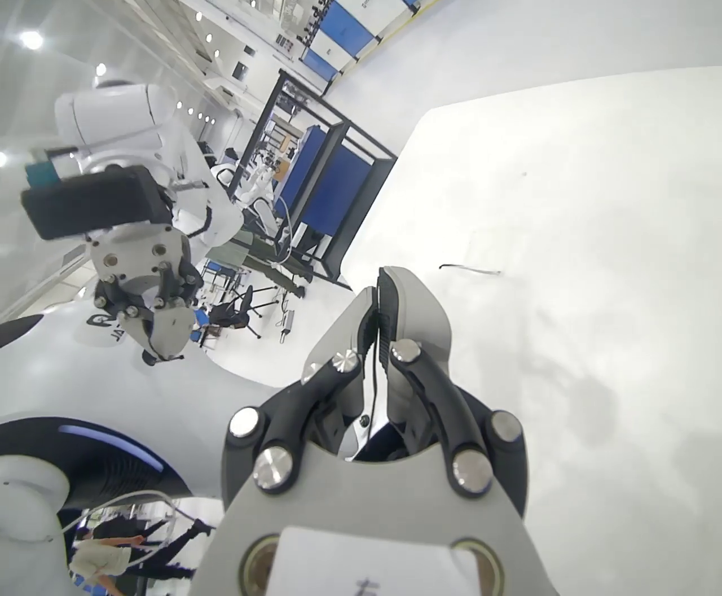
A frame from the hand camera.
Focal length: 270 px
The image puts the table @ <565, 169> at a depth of 40.0 cm.
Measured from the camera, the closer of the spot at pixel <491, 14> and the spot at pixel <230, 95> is the spot at pixel <491, 14>.
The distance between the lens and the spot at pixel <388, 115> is 305.7 cm.
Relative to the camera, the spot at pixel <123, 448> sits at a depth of 30.5 cm.
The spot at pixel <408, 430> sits 8.8 cm from the camera.
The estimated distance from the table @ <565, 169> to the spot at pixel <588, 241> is 13.4 cm.
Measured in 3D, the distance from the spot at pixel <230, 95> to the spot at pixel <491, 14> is 517.0 cm.
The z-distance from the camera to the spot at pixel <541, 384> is 32.3 cm.
